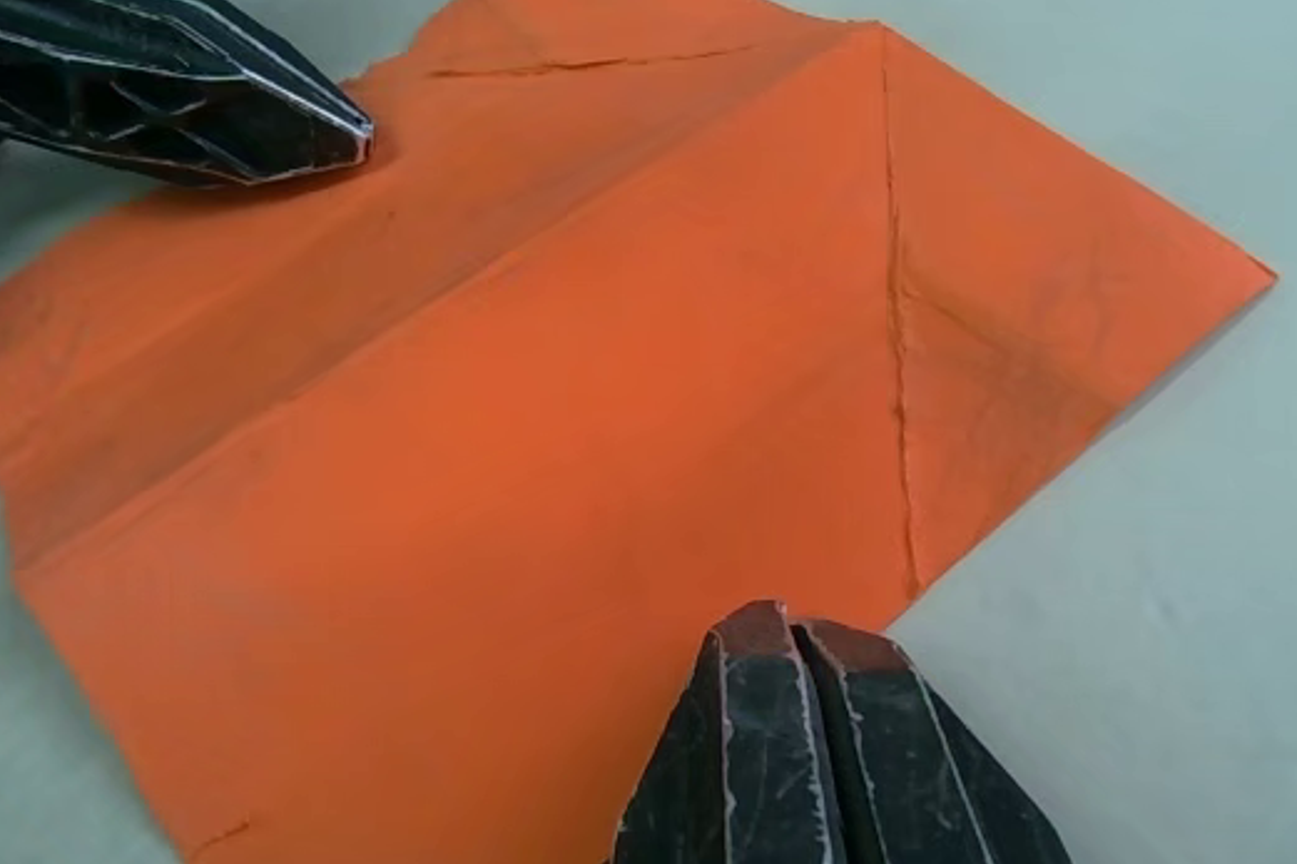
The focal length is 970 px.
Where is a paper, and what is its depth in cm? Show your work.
Pixel: (703, 305)
Endpoints: (118, 740), (910, 46)
Size in pixels = sqrt((910 - 118)^2 + (740 - 46)^2) = 1053 px
Physical size ≈ 14.3 cm
Depth = focal length * physical size / size in pixels = 970 * 14.3 / 1053 = 13.2 cm
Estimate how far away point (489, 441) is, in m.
0.12
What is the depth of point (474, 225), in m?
0.14
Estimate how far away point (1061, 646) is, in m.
0.10
